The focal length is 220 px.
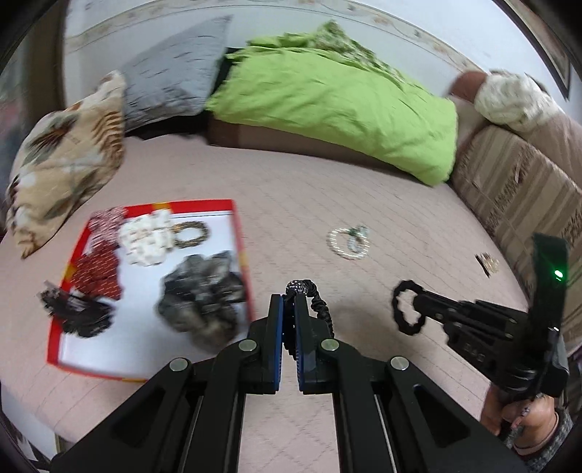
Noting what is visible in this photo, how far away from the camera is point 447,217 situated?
1.640ft

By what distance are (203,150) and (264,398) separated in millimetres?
583

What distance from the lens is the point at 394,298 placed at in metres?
0.189

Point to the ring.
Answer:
[398,309]

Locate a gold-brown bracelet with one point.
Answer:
(191,235)

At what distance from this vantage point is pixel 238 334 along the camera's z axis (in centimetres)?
20.8

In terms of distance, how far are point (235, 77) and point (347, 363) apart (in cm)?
58.4

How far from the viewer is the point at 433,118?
1.636 feet

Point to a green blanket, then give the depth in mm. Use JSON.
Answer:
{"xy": [327, 102], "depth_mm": 459}

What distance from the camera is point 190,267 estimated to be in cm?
21.7

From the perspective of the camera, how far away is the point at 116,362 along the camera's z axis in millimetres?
163

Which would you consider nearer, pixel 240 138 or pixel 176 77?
pixel 176 77

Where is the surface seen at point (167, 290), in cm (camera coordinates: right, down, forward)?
(-12.5, 4.8, 20.3)

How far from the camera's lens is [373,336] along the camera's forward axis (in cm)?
25.5

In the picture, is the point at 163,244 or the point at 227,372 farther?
the point at 163,244

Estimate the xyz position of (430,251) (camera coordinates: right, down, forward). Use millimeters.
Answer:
(286, 16, 390)

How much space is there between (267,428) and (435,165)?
0.717 m

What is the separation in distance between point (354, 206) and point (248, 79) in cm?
39.0

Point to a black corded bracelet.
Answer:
(321, 307)

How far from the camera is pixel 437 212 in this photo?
502 mm

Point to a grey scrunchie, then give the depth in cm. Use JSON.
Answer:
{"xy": [203, 291], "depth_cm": 20.7}

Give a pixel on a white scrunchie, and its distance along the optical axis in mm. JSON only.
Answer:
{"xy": [147, 237], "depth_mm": 253}

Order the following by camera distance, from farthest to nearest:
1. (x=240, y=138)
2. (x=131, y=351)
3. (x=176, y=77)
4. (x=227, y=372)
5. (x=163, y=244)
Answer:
1. (x=240, y=138)
2. (x=176, y=77)
3. (x=163, y=244)
4. (x=131, y=351)
5. (x=227, y=372)
